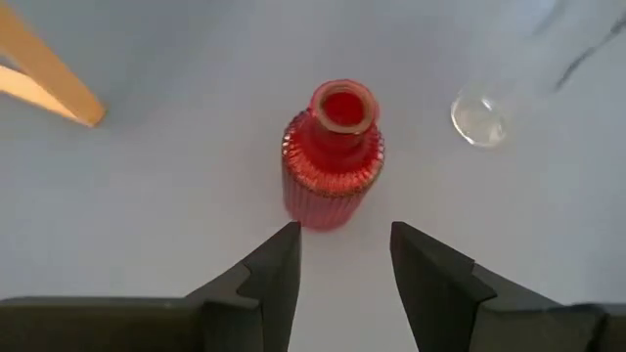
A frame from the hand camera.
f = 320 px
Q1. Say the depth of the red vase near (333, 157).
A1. Approximately 14.9 centimetres

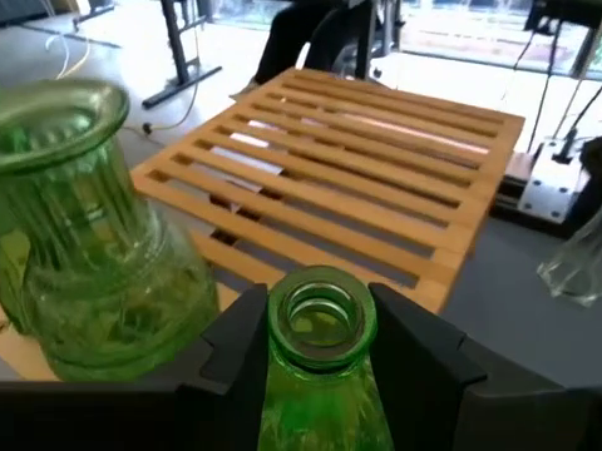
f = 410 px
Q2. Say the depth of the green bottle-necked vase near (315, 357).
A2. Approximately 9.0 centimetres

